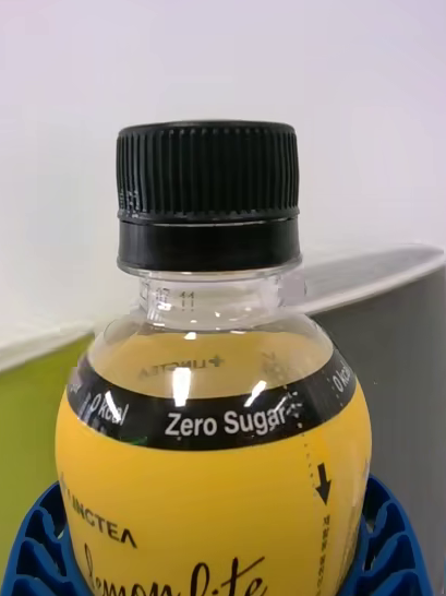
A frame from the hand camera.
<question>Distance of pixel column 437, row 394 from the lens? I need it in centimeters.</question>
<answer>~21.8 centimeters.</answer>
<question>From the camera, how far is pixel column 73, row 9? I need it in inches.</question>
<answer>~14.8 inches.</answer>
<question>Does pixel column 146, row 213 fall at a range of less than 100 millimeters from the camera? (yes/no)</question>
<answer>Yes.</answer>
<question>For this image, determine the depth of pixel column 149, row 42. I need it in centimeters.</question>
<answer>~36.8 centimeters.</answer>
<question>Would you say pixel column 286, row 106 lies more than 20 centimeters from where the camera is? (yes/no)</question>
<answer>Yes.</answer>
